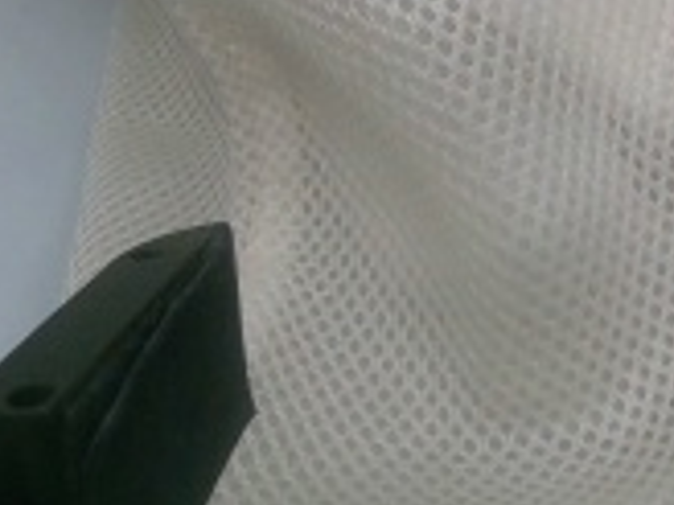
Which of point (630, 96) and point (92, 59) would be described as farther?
point (92, 59)

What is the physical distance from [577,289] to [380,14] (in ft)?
0.225

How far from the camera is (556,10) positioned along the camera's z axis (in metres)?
0.174

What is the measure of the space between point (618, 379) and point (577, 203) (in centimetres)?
3.6

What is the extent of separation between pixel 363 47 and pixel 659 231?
7.1 centimetres

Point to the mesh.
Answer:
(544, 137)

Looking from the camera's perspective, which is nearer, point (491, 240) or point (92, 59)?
point (491, 240)

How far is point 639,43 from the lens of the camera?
0.173m

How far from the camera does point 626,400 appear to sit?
165 millimetres

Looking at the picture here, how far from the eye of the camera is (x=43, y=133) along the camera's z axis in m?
0.259

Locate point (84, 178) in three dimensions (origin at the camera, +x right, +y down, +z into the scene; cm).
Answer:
(-6.6, -2.0, 25.2)

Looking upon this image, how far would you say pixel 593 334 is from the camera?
0.562 ft

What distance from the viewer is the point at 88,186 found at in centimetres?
25.0

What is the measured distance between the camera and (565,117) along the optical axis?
174 mm

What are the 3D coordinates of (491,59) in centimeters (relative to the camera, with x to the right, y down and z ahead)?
(3.1, -3.9, 17.6)

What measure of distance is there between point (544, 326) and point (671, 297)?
0.026 meters

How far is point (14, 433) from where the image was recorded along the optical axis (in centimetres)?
7.0
